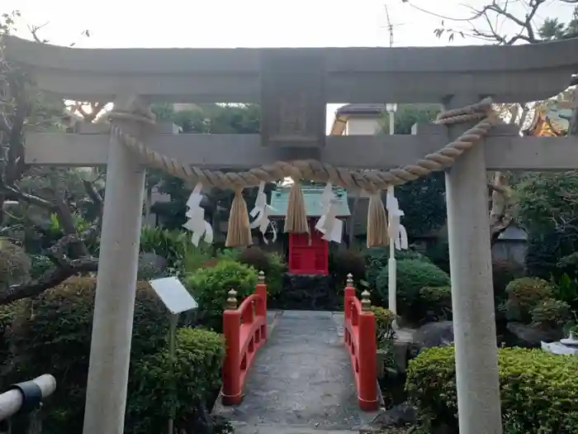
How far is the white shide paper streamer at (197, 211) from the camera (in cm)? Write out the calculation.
Endpoints: (197, 183), (210, 243)
Actual size ≈ 32.4 cm
Apparent size = √((210 - 197)² + (243 - 183)²) = 61 px
Focal length ≈ 480 px
Distance from the camera = focal length · actual size / apparent size = 480 · 32.4 / 61 = 255.0 cm
